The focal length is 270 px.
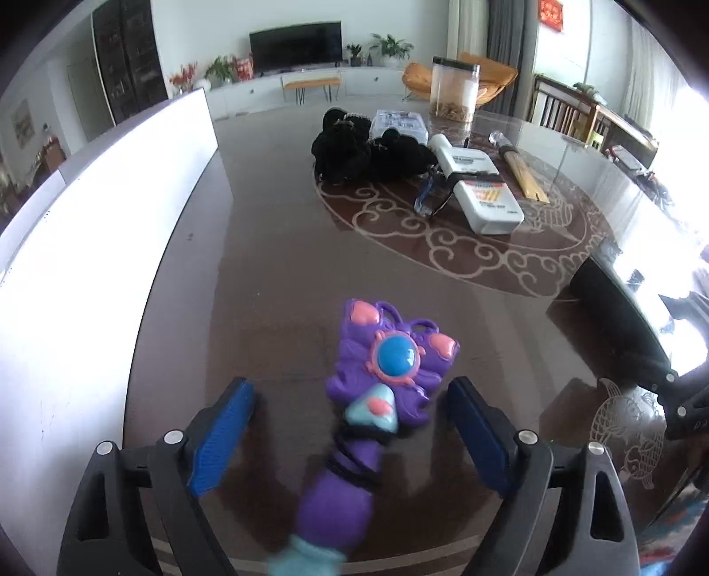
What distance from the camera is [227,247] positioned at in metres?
0.175

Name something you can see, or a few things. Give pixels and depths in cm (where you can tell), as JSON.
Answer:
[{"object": "clear canister", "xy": [454, 93]}, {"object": "white panel", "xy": [111, 222]}, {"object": "purple toy wand", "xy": [390, 368], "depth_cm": 9.4}, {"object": "clear lidded case", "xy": [399, 124]}, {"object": "white sunscreen bottle", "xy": [481, 195], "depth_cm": 17.0}, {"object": "tan tube", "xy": [525, 177], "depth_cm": 22.3}]

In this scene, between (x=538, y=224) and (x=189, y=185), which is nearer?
(x=538, y=224)

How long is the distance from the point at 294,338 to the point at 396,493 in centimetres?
8.6

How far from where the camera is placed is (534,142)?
34.5cm

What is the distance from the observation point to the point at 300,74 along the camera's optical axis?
1.777 meters

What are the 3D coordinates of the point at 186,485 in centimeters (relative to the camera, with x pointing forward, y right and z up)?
(4.9, -4.1, -4.5)

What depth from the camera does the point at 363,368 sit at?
97 mm

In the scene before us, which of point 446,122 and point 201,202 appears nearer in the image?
point 201,202

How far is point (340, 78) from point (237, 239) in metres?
2.632

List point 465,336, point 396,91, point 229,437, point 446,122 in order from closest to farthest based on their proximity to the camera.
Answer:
1. point 229,437
2. point 465,336
3. point 446,122
4. point 396,91

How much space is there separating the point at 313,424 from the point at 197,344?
0.076m

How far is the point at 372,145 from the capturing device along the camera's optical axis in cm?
19.8

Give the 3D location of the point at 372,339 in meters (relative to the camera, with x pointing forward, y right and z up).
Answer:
(0.101, 0.010, -0.012)

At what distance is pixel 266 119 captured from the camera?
37.5cm

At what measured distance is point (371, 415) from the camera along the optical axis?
88 mm

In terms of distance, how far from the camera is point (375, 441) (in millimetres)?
94

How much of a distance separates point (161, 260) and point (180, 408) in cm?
12.3
